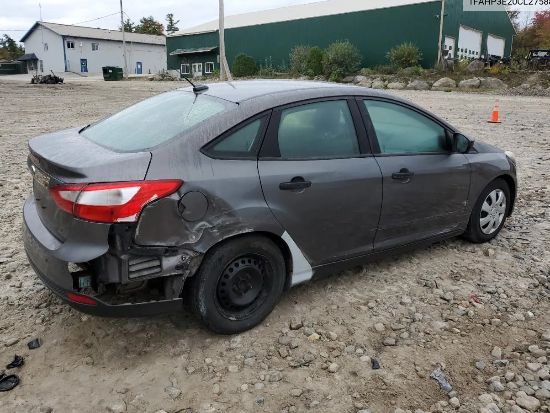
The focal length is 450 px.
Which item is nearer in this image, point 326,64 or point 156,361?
point 156,361

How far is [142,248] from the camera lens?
252cm

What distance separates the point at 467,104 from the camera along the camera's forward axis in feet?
53.8

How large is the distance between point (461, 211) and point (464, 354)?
166 cm

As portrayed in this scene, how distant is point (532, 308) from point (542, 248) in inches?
51.7

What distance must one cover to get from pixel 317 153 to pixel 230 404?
1.73 m

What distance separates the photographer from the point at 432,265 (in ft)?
13.5

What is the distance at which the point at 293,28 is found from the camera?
36.4 meters

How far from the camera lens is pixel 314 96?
3.32 meters

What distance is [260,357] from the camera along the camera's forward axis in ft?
9.31

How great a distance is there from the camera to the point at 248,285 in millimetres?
2998

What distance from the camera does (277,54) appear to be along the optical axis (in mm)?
37957

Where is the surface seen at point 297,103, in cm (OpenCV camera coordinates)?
(16, -73, 322)

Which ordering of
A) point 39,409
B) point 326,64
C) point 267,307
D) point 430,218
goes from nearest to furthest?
1. point 39,409
2. point 267,307
3. point 430,218
4. point 326,64

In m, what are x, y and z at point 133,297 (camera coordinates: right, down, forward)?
(-0.84, 0.54, 2.70)

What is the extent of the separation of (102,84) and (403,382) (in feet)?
114

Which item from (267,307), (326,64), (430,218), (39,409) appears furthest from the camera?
(326,64)

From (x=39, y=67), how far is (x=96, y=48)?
8.95 m

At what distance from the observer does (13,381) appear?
2576 millimetres

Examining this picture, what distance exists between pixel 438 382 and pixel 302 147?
5.61 feet

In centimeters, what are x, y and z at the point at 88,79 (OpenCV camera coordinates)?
(-1929, -1313, 4693)

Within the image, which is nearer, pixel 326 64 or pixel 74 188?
pixel 74 188
